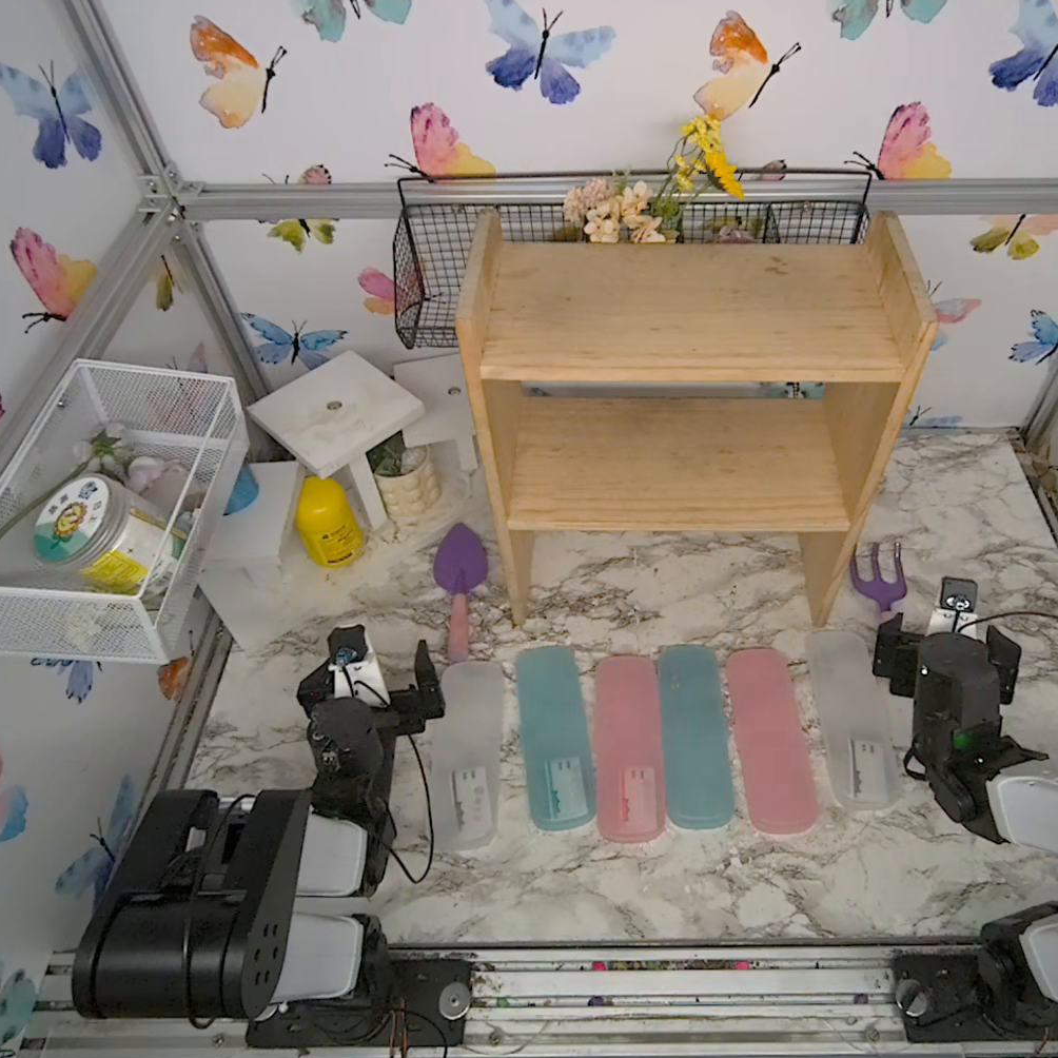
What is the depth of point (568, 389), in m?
1.258
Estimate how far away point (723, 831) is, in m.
0.859
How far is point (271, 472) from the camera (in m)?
0.976
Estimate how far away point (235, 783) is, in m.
0.897
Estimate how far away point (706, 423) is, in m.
0.959
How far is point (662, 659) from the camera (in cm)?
97.9
